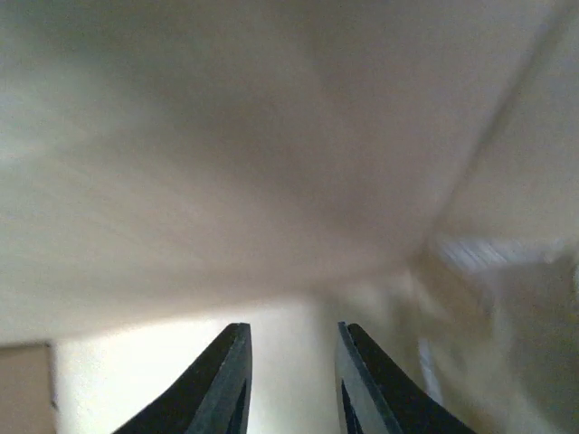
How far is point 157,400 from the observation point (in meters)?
0.06

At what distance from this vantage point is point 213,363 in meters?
0.07

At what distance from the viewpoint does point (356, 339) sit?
0.261ft

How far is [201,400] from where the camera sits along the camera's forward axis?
56 mm

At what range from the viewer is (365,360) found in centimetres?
7.0

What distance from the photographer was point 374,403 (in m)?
0.06
